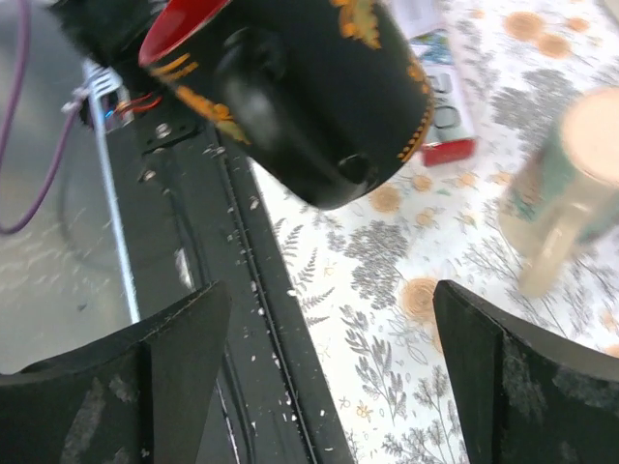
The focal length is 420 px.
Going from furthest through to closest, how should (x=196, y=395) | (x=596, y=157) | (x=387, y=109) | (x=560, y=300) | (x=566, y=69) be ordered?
(x=566, y=69) > (x=560, y=300) > (x=596, y=157) > (x=387, y=109) > (x=196, y=395)

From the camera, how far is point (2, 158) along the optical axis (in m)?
0.532

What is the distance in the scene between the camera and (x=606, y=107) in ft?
0.837

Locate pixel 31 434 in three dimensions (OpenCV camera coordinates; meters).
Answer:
(-0.037, 0.027, 0.057)

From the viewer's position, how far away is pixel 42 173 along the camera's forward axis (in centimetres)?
51.0

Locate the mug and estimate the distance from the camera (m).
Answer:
[307, 87], 0.172 m

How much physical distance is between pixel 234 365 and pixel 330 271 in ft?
0.410

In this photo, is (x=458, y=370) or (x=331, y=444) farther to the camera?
(x=331, y=444)

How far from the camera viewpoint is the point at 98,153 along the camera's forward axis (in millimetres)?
503

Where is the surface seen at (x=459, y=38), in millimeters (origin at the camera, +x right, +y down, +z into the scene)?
(168, -216, 457)

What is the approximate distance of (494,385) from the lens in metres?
0.091

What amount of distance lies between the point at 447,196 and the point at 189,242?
0.870ft

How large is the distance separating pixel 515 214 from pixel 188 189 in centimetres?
32.8

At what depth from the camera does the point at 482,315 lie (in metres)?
0.102

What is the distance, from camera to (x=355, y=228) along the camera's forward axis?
0.410 m

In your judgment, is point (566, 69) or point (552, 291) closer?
point (552, 291)

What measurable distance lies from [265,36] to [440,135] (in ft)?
0.852

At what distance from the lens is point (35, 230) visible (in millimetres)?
485
